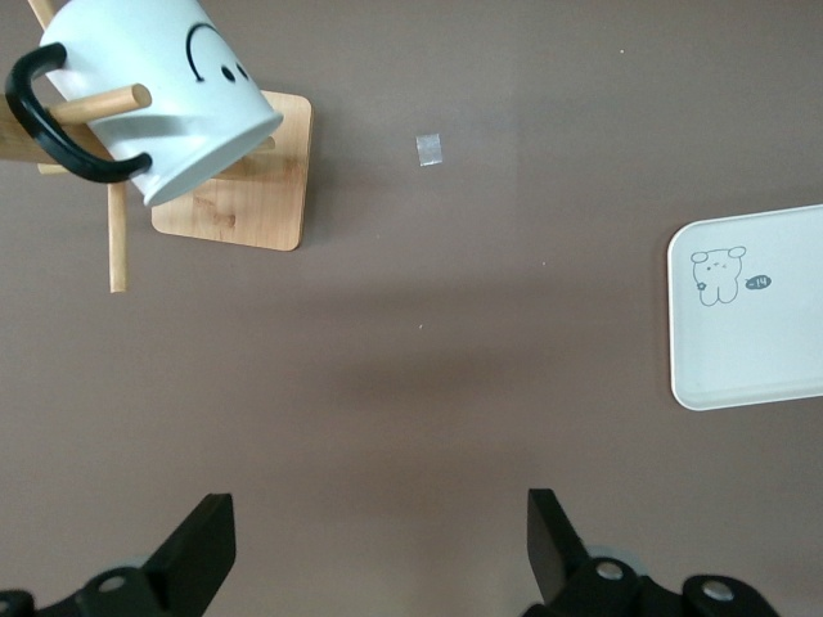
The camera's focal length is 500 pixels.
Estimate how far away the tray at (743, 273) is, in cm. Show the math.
True span ≈ 21.5 cm
Edges: (745, 216), (745, 404)
Span in the image = 404 − 216 = 188 px
Distance from the camera = focal length × true span / span in the image = 500 × 21.5 / 188 = 57.2 cm
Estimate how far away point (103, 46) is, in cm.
23.1
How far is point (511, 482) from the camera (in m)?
0.60
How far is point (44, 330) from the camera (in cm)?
56.9
